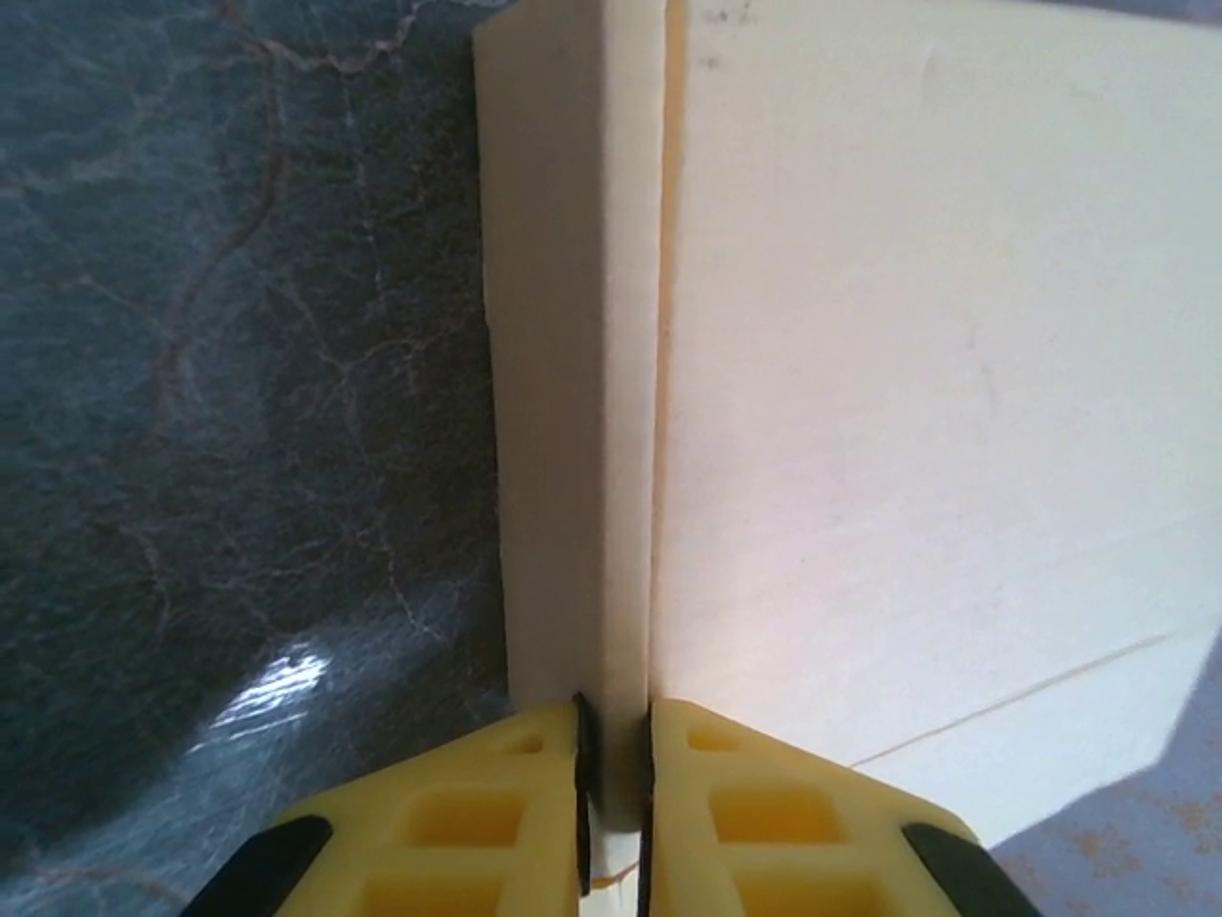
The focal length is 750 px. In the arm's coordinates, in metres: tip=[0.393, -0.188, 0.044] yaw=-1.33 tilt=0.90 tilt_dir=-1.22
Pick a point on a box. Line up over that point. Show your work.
Box: pixel (917, 383)
Spot straight below the gripper: (611, 738)
Offset right in the image ~ 0.049 m
Offset up in the image ~ 0.037 m
Image right, in the arm's axes = (cos(yaw), sin(yaw)) = (cos(-1.33), sin(-1.33)) = (0.238, -0.971)
Image up, in the arm's axes = (-sin(yaw), cos(yaw)) = (0.971, 0.238)
Move = offset right * image right + offset up * image up = 0.049 * (0.238, -0.971) + 0.037 * (0.971, 0.238) = (0.048, -0.039) m
Goal = tip + move = (0.393, -0.188) + (0.048, -0.039) = (0.441, -0.227) m
Distance to move = sqrt(0.048**2 + (-0.039)**2) = 0.062 m
Lined up to begin with (within 0.02 m)? 0.062 >= 0.02, so no
